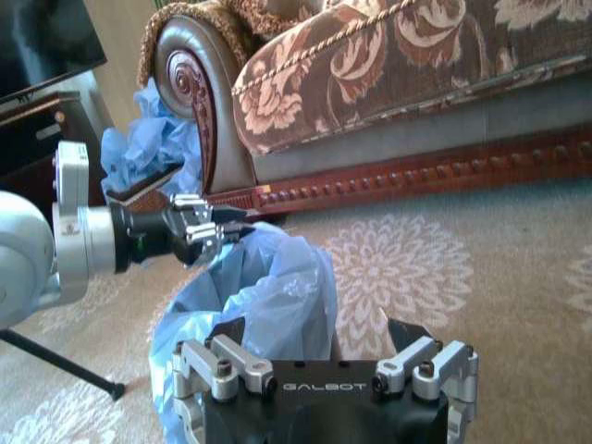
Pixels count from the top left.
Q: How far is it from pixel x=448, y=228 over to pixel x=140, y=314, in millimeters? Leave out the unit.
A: 978
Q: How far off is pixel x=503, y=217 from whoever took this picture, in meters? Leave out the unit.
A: 0.756
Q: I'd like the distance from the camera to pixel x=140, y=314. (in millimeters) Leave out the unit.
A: 1009
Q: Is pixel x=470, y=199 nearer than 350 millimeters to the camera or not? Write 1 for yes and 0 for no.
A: 0
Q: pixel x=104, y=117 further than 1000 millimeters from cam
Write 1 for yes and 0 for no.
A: 1
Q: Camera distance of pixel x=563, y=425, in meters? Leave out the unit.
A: 0.411
